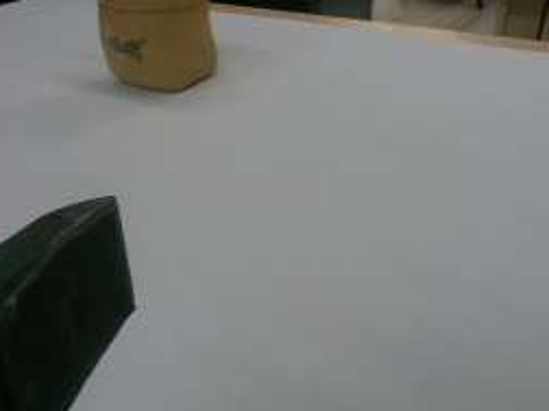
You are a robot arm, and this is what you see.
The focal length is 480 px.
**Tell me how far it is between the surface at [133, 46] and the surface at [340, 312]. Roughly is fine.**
263 millimeters

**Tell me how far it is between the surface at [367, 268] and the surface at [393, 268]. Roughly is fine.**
11 millimeters

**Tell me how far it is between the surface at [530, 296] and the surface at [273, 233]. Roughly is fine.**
113 millimeters

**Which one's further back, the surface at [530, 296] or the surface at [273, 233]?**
The surface at [273, 233]

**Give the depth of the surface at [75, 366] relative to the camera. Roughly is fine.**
72 millimeters

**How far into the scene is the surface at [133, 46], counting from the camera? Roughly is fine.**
353 millimeters

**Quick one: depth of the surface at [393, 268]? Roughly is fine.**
193 millimeters

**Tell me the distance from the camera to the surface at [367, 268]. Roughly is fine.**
195 millimeters

